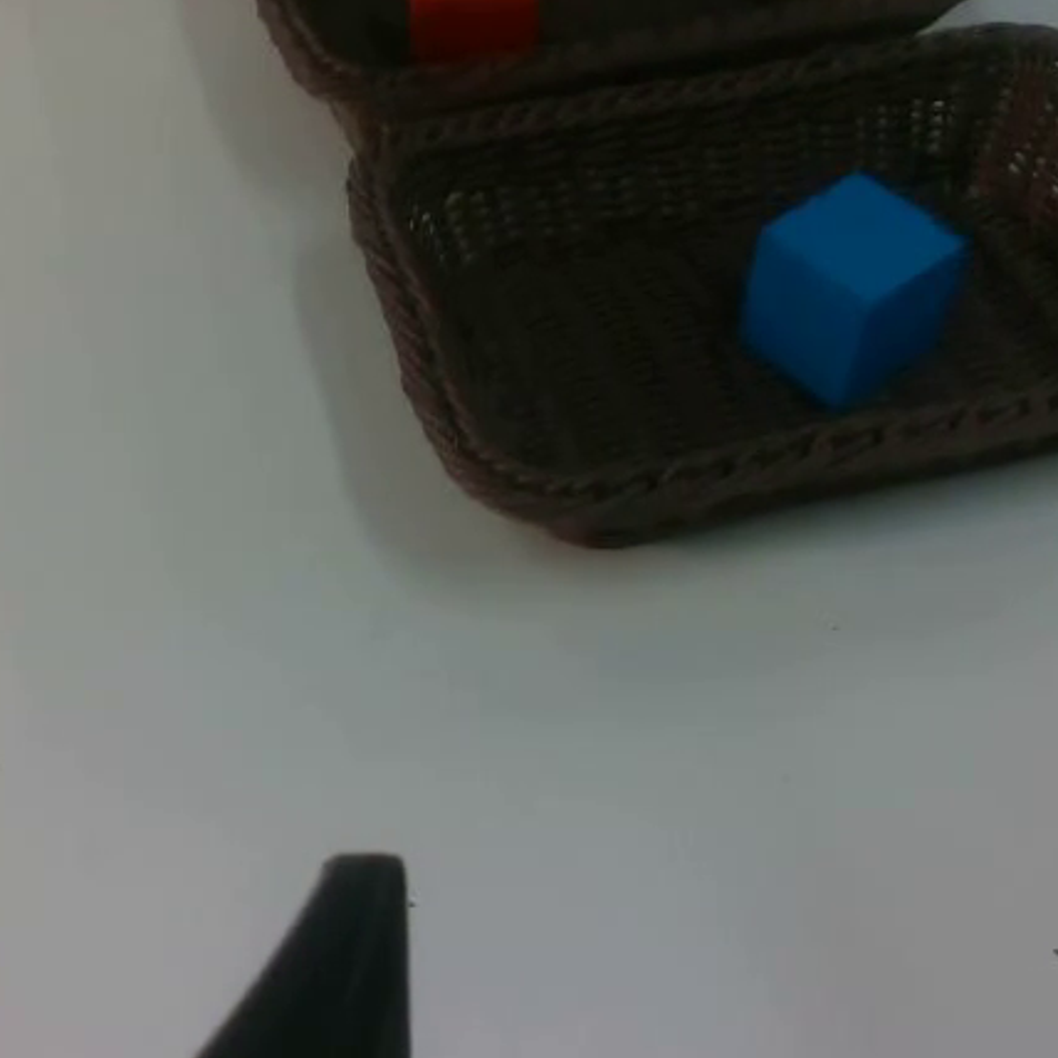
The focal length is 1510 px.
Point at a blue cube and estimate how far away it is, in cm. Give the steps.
Pixel: (854, 283)
Edge pixels: (787, 374), (909, 203)
Span in the image = sqrt((909 - 787)^2 + (374 - 203)^2) = 210 px
Physical span ≈ 7.0 cm
Distance from the camera = focal length * physical span / span in the image = 1510 * 7.0 / 210 = 50.3 cm
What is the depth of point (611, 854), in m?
0.44
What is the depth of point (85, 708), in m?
0.47
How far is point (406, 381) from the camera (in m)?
0.47
